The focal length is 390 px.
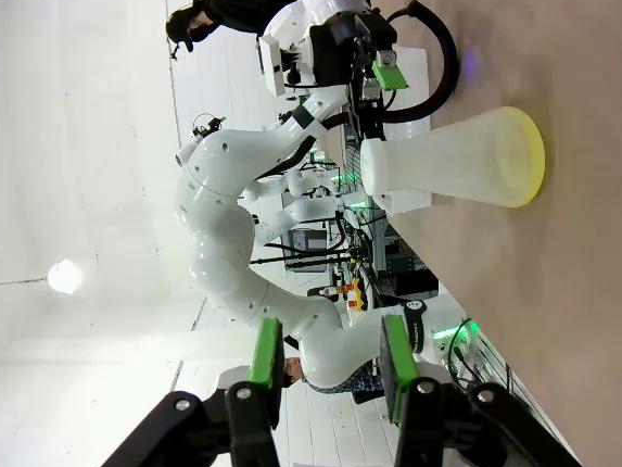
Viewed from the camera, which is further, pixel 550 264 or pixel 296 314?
pixel 296 314

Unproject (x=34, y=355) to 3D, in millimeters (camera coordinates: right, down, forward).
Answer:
(-3337, 1464, 3739)

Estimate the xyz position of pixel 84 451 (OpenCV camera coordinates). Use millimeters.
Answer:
(-1893, 1804, 2523)

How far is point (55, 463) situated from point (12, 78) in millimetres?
4361

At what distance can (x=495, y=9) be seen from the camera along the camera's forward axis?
0.351 metres

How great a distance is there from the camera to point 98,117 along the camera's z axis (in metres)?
4.038

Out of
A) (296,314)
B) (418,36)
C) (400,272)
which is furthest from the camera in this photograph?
(400,272)

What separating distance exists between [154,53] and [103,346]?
3.410 meters

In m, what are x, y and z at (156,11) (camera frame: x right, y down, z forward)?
(-1.781, -2.547, 3.777)

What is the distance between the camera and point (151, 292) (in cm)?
485.8

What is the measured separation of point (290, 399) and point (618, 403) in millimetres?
3070

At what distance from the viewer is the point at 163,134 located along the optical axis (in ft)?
13.943

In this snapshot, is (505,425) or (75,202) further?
(75,202)

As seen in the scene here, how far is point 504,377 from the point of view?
2.236ft

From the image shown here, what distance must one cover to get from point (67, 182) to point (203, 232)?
180.52 inches

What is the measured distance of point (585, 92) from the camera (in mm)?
250

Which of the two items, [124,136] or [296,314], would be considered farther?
[124,136]

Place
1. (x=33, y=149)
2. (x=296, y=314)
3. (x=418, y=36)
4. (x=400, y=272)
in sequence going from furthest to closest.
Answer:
(x=33, y=149) > (x=400, y=272) > (x=296, y=314) > (x=418, y=36)

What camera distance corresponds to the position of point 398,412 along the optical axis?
0.105 meters

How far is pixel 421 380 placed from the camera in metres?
0.103

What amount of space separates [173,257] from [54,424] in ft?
8.311

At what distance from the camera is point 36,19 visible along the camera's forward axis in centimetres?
347.0

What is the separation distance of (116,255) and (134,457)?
5.161 meters
